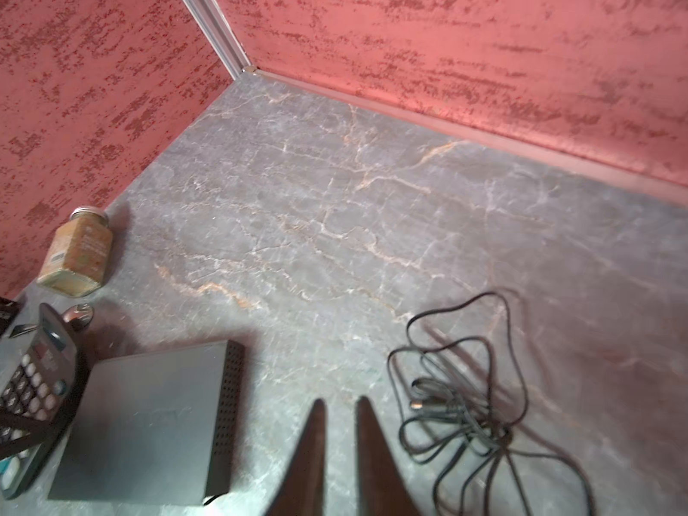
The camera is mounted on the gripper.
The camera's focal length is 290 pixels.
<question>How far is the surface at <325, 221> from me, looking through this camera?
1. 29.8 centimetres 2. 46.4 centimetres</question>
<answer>1</answer>
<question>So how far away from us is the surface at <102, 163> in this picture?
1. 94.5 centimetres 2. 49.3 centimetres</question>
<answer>2</answer>
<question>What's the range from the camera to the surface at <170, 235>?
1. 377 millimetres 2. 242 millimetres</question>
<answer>1</answer>
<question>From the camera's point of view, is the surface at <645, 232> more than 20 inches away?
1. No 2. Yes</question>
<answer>1</answer>
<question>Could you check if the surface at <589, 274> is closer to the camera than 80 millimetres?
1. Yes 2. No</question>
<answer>2</answer>
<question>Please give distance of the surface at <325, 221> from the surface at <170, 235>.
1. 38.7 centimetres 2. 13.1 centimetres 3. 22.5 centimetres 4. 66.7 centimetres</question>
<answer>3</answer>
